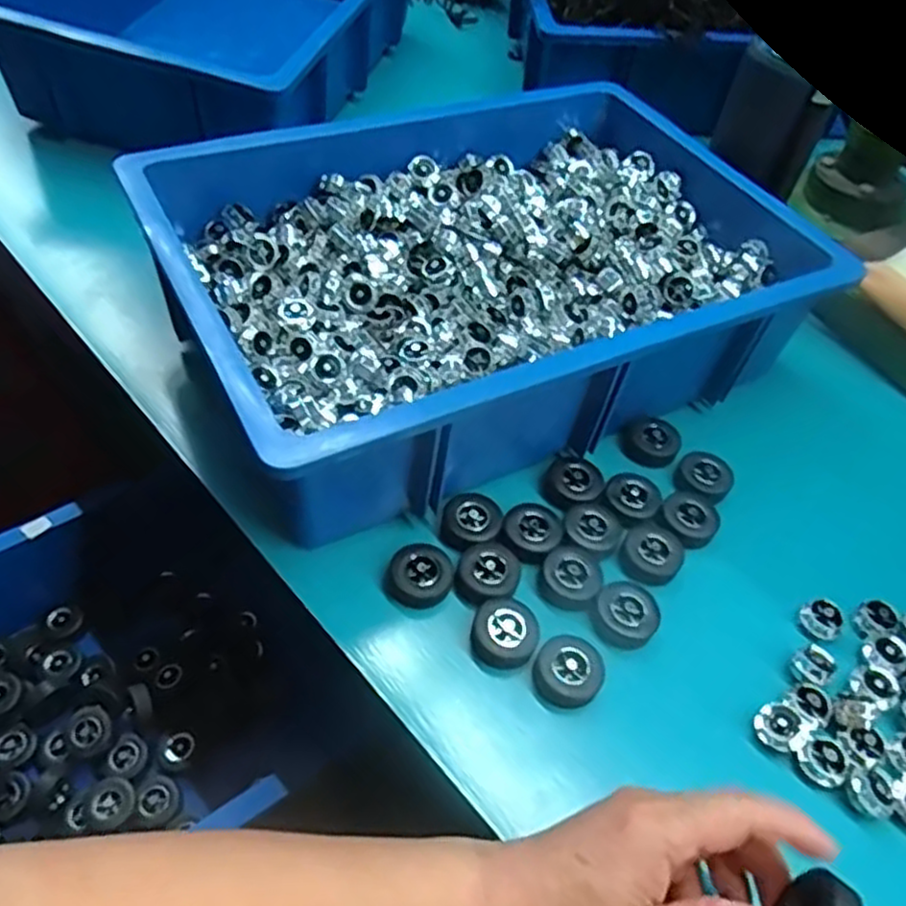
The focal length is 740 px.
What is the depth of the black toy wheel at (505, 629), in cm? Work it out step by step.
Opposite edges: (505, 598), (505, 669)
Physical span: about 4.0 cm
Span in the image = 669 - 598 = 71 px
Depth = focal length * physical span / span in the image = 740 * 4.0 / 71 = 41.7 cm
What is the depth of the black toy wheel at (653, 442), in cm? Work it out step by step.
Opposite edges: (619, 442), (681, 442)
Physical span: about 4.5 cm
Span in the image = 681 - 619 = 62 px
Depth = focal length * physical span / span in the image = 740 * 4.5 / 62 = 53.7 cm
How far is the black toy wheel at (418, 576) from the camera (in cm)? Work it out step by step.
Opposite edges: (383, 577), (453, 577)
Physical span: about 4.1 cm
Span in the image = 453 - 383 = 70 px
Depth = focal length * physical span / span in the image = 740 * 4.1 / 70 = 43.3 cm
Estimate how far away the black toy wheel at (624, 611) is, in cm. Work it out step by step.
Opposite edges: (590, 615), (660, 615)
Physical span: about 4.1 cm
Span in the image = 660 - 590 = 70 px
Depth = focal length * physical span / span in the image = 740 * 4.1 / 70 = 43.3 cm
